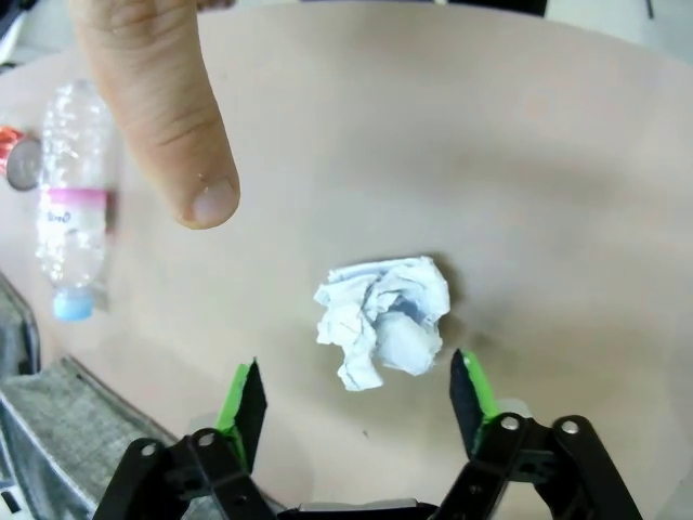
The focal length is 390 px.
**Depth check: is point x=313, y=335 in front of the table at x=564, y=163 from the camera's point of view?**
No.

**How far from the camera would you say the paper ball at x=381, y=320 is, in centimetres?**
I'd estimate 14.9 centimetres.

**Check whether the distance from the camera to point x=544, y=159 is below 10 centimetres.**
No.

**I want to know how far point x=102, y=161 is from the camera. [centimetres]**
Point x=102, y=161 sits about 23.5 centimetres away.

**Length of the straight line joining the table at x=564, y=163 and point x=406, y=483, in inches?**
Straight line: 6.4 inches.

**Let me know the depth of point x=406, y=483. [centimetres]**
Roughly 17.4 centimetres.

